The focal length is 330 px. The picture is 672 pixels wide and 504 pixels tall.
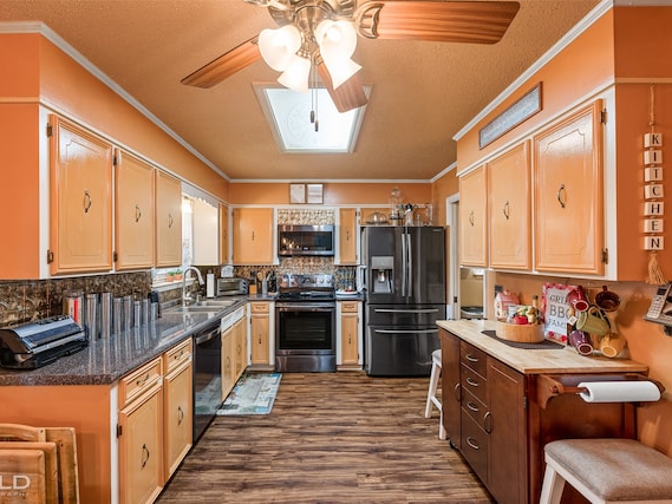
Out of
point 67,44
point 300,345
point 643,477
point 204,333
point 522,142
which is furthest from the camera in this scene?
point 300,345

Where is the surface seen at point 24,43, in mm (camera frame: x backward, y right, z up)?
(-1558, -1498, 1002)

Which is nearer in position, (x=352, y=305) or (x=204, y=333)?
(x=204, y=333)

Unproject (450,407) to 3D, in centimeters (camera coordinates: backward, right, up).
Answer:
(-245, 83, -113)

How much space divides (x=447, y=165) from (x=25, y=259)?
3.92 metres

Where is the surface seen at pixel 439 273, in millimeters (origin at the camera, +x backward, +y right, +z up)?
(-4076, 1251, -259)

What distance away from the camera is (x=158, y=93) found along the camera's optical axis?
7.22 ft

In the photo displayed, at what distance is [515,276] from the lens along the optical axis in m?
2.65

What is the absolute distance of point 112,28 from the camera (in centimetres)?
158

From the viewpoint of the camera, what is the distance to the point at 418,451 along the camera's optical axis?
2.50m

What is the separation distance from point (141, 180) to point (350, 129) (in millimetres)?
1750

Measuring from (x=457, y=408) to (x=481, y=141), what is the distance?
1.99 meters

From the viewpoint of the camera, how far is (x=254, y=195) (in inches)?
184

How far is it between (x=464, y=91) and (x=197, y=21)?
5.43 feet

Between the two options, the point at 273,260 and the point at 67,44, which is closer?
the point at 67,44

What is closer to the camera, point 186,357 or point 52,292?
point 52,292

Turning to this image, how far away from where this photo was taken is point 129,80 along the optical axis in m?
2.03

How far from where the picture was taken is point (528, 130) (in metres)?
2.05

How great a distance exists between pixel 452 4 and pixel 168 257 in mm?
2611

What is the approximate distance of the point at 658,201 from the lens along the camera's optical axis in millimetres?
1469

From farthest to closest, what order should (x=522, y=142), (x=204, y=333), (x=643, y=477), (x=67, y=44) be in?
(x=204, y=333), (x=522, y=142), (x=67, y=44), (x=643, y=477)

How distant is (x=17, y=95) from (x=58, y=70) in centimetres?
24

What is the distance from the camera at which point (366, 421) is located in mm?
2922
